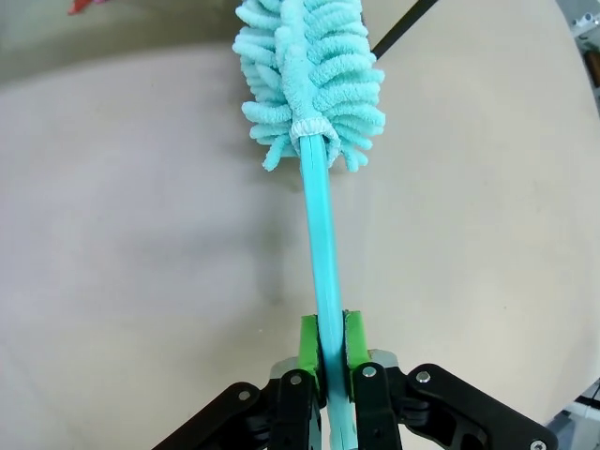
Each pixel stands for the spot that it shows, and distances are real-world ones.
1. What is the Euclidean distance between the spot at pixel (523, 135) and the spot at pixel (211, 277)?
31.8 centimetres
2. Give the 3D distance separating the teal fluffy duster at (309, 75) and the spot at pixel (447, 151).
17.3 centimetres
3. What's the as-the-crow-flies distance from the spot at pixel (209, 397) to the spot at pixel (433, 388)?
16.5 centimetres
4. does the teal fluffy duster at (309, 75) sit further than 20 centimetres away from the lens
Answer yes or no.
no
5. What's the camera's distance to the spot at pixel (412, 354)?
24.5 centimetres
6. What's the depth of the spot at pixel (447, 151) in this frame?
25.6 centimetres
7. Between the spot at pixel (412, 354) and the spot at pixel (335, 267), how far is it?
16.2 centimetres
